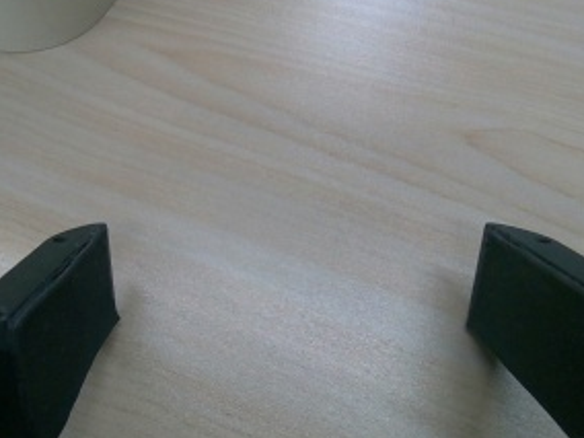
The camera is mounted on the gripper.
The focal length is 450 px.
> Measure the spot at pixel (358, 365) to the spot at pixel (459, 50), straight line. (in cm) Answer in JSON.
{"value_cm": 10.4}
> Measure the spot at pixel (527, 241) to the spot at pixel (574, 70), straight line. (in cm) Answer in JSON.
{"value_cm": 9.5}
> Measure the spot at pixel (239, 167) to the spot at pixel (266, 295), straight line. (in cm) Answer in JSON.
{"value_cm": 3.6}
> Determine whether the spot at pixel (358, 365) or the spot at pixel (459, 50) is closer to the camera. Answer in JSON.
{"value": "spot at pixel (358, 365)"}
